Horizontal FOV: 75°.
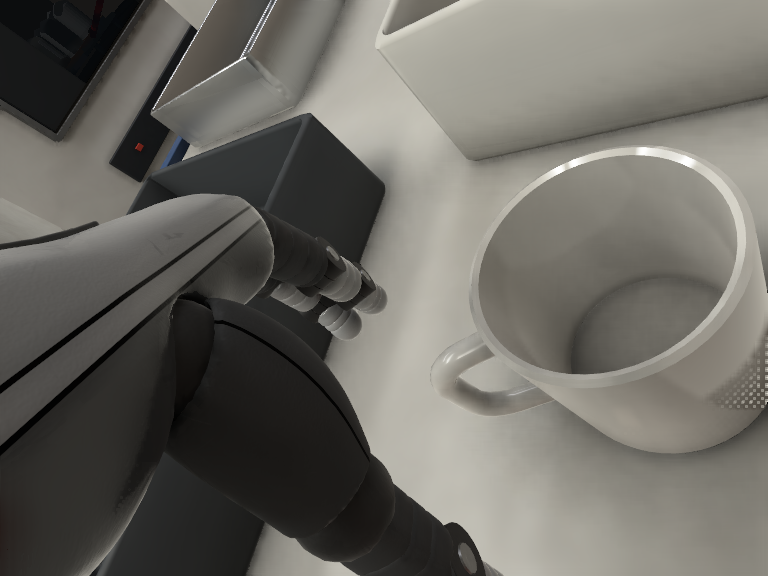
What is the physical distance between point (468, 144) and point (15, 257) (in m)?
0.30

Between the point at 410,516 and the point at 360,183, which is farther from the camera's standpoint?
the point at 360,183

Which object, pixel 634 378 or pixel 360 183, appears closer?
pixel 634 378

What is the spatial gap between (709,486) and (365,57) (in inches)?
19.83

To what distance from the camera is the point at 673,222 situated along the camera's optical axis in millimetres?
187

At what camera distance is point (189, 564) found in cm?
28.1

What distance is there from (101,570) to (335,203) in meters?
0.26

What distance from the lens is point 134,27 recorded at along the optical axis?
3048mm

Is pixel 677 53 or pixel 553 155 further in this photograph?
pixel 553 155

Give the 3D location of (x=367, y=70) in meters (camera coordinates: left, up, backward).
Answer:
(0.017, 0.229, -0.527)

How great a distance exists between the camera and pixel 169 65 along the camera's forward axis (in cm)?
316.8

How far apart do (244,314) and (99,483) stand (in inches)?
1.37

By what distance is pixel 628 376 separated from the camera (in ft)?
0.44

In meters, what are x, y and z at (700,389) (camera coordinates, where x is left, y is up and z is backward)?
(-0.092, -0.030, -0.146)

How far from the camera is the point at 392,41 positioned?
0.28 metres

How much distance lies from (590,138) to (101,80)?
10.969 ft

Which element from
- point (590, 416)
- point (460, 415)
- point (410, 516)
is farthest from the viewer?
point (460, 415)

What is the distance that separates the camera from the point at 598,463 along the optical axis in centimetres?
21.5

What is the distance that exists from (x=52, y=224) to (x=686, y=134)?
124.78 inches

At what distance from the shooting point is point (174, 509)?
0.28m

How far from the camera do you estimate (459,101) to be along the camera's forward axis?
0.30 meters

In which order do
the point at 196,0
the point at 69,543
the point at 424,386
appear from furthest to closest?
the point at 196,0
the point at 424,386
the point at 69,543

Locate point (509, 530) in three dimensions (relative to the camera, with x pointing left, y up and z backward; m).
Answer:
(-0.057, -0.109, -0.225)
